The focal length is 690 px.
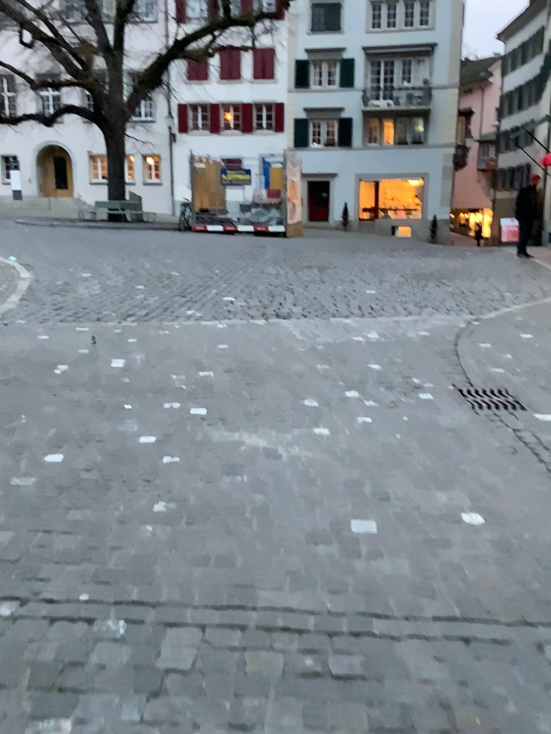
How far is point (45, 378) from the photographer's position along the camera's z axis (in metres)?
4.70

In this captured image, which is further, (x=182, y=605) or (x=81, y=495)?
(x=81, y=495)

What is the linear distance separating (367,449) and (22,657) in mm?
2152

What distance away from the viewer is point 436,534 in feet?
9.12

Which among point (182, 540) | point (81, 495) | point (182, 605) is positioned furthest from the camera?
point (81, 495)

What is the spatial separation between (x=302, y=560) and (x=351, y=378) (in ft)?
8.38

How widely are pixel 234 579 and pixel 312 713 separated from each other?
677 mm

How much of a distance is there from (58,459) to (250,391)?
1549 millimetres

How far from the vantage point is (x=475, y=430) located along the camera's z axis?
13.4 feet

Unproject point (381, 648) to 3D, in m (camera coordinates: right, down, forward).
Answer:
(0.31, 0.83, 2.06)

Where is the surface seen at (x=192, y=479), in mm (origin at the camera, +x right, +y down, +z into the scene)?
(-389, 522, 3248)

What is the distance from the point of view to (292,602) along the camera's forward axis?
7.51 feet

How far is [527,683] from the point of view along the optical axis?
192 cm

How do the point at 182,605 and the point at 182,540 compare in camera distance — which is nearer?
the point at 182,605

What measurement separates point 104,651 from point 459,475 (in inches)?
78.4

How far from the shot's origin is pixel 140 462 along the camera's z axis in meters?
3.41

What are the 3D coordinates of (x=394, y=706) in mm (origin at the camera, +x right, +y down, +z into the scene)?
(309, 886, 1826)

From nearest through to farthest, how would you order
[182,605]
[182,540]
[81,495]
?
[182,605] → [182,540] → [81,495]

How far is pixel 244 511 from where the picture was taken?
2936 mm

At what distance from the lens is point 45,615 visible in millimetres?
2181

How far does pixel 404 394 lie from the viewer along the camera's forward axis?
470cm

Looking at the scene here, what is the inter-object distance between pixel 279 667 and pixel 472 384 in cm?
331
